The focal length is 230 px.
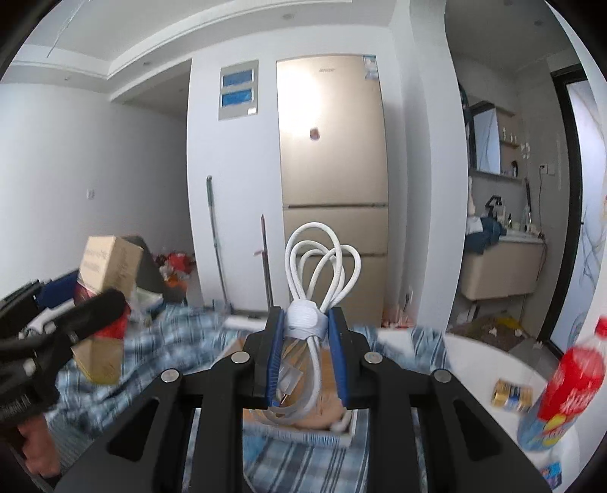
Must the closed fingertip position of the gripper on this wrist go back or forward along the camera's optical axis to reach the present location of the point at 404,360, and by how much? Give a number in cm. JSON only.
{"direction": "forward", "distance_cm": 21.8}

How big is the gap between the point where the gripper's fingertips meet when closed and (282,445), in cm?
25.6

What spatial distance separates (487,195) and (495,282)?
69.9cm

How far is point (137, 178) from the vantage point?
2.343 metres

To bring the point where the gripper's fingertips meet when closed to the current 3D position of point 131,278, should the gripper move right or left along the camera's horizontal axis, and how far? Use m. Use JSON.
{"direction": "left", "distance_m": 0.098}

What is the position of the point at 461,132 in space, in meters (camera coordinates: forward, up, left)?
(0.931, 0.660, -0.869)

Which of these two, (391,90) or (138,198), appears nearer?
(391,90)

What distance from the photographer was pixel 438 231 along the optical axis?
3.658ft

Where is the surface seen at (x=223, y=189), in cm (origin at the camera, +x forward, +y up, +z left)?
(167.9, 49.0, 61.0)

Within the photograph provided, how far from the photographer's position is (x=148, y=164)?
2.510 m

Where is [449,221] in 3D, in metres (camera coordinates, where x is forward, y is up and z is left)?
(1.087, 0.174, -0.806)

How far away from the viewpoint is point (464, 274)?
1.210 m

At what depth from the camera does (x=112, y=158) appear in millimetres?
1871

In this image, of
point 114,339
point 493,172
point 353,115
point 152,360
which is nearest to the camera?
point 114,339

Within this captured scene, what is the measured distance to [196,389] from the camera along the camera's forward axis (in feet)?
0.206

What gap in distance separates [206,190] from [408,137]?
156.0cm

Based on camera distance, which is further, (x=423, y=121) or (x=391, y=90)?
(x=391, y=90)

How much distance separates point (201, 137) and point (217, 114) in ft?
0.743

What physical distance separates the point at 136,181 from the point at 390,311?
3177 millimetres

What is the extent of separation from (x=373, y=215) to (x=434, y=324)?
83.7cm

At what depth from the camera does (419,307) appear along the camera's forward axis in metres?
1.259

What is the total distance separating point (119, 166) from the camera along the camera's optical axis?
2.016m

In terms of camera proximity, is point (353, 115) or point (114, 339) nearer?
point (114, 339)

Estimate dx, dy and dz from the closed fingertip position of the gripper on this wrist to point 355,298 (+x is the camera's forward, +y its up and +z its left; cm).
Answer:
(108.2, -20.3, -28.3)

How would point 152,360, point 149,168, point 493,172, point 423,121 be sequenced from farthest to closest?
point 149,168 → point 493,172 → point 423,121 → point 152,360

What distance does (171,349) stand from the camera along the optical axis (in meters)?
0.408

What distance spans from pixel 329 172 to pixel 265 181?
0.696 meters
